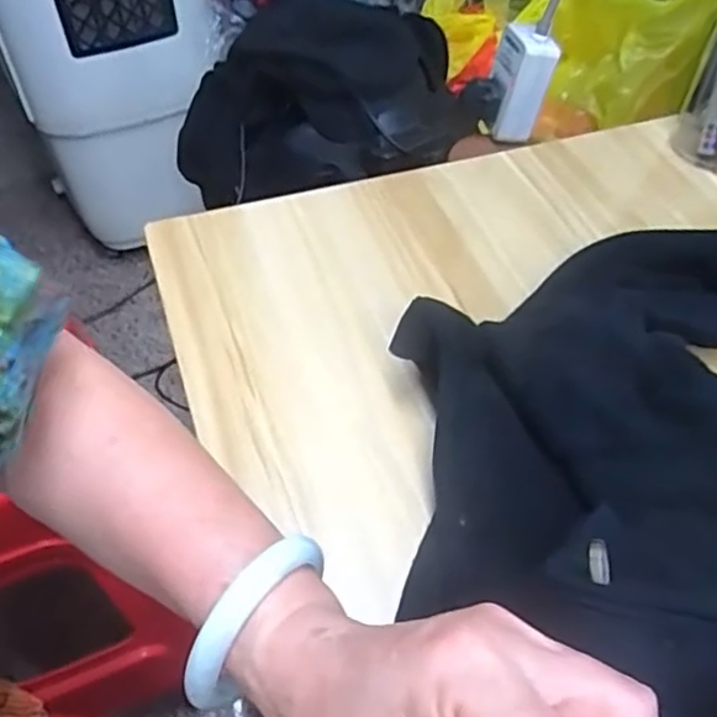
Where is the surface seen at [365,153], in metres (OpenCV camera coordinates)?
(0.007, -0.207, 0.749)

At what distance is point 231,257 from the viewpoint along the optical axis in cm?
53.8

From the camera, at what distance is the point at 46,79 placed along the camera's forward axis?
1.223 metres

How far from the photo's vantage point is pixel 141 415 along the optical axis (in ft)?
0.976

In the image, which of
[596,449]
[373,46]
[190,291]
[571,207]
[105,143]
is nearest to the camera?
[596,449]

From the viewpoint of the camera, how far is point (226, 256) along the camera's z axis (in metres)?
0.539

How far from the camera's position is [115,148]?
1292 millimetres

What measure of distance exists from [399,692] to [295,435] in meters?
0.258

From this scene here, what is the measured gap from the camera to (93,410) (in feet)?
0.960

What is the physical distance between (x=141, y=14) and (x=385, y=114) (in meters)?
0.665

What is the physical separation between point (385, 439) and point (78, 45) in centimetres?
103.6

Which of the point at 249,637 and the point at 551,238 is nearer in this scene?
the point at 249,637

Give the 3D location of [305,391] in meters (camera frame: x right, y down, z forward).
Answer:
(-0.034, 0.022, 0.459)

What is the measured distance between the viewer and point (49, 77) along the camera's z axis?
1.220 metres

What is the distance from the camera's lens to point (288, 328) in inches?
19.52

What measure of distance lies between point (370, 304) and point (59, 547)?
15.84 inches

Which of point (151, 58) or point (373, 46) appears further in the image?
point (151, 58)

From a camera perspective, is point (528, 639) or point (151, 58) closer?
point (528, 639)

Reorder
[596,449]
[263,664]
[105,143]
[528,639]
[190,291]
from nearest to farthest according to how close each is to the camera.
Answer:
1. [528,639]
2. [263,664]
3. [596,449]
4. [190,291]
5. [105,143]

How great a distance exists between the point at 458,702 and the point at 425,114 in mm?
666

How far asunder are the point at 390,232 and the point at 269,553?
1.187ft

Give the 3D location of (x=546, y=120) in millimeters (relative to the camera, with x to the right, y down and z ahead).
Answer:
(205, -259, 813)

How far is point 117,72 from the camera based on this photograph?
121.6cm
